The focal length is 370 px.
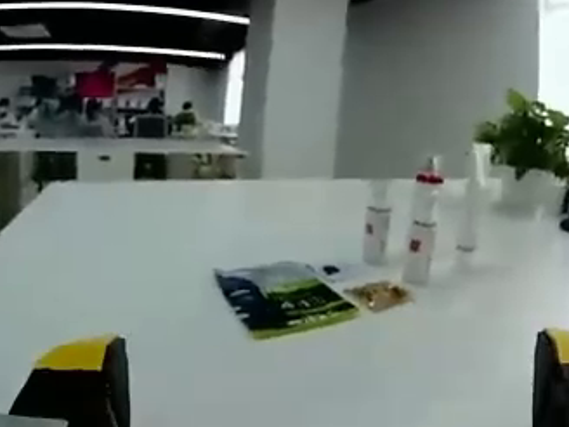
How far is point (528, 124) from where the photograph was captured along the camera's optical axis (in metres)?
0.915

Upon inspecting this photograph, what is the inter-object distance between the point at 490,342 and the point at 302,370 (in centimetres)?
18.9

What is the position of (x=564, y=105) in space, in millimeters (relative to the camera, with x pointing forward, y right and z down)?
(1824, 1833, -670)

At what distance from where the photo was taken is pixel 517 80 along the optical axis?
6.952 ft

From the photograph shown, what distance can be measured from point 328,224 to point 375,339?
0.435 metres

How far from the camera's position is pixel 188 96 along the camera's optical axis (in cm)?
499.4

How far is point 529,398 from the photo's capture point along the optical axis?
221mm

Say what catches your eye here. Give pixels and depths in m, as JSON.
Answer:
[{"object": "wide white table", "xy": [184, 412], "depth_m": 0.227}, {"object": "green booklet", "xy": [285, 299], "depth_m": 0.414}, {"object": "potted plant", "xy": [528, 151], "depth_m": 0.910}]

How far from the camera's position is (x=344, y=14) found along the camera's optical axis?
2901 mm

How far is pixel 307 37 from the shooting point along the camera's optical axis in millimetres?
2836

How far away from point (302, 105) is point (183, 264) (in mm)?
2673

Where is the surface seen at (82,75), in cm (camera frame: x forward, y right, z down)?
(414.5, -276.2, -173.8)

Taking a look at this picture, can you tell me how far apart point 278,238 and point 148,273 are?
259 millimetres

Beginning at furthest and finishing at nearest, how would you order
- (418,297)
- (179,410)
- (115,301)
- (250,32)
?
1. (250,32)
2. (418,297)
3. (115,301)
4. (179,410)

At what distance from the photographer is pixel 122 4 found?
3.717 meters

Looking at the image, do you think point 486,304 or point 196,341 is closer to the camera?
point 196,341

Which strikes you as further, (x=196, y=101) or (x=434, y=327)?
(x=196, y=101)

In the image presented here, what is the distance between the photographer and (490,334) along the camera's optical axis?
329 millimetres
